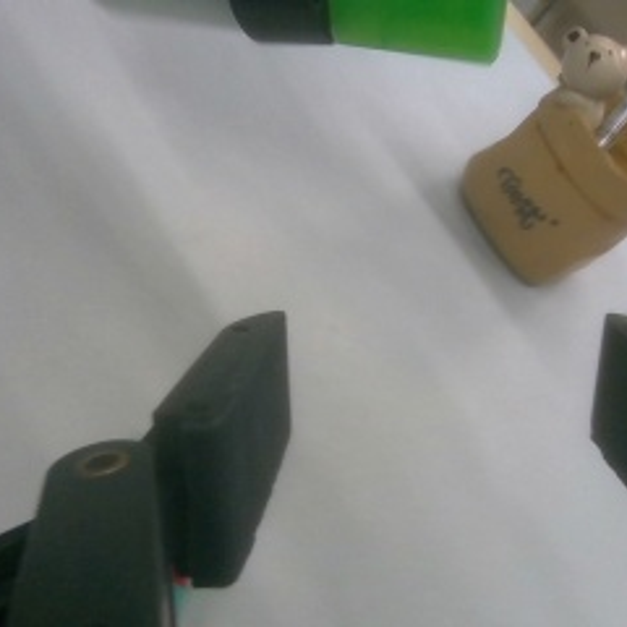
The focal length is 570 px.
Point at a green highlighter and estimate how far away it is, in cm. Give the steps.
Pixel: (450, 30)
Endpoints: (246, 31), (500, 31)
Span in pixels = 500 − 246 = 254 px
True span ≈ 6.2 cm
Depth = focal length × true span / span in pixels = 570 × 6.2 / 254 = 13.9 cm
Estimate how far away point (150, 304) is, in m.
0.185
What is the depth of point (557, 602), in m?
0.205
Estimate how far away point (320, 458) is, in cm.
18.8
